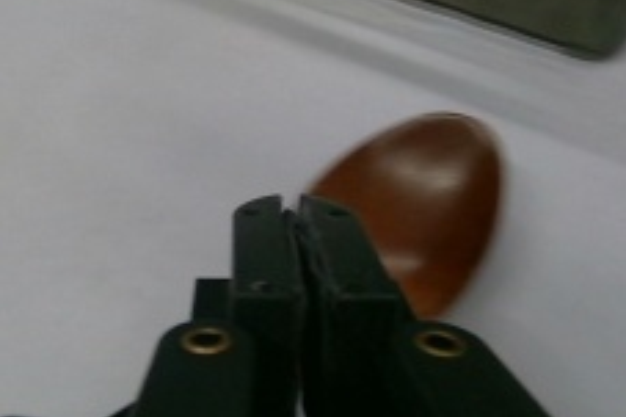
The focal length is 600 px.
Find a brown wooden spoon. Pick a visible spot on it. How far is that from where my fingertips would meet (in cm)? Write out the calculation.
Where the fingertips would meet: at (275, 245), depth ~ 11.2 cm
Brown wooden spoon: at (415, 200), depth ~ 12.9 cm
Ahead = object depth - fingertip depth = 12.9 - 11.2 = 1.7 cm
Right of the fingertips ~ 3.2 cm
Down from the fingertips ~ -0.8 cm
Total distance = sqrt(ahead**2 + right**2 + down**2) = sqrt(1.7**2 + 3.2**2 + (-0.8)**2) = 3.7 cm
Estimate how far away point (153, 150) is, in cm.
16.7
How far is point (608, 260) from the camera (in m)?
0.135
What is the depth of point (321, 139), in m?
0.162
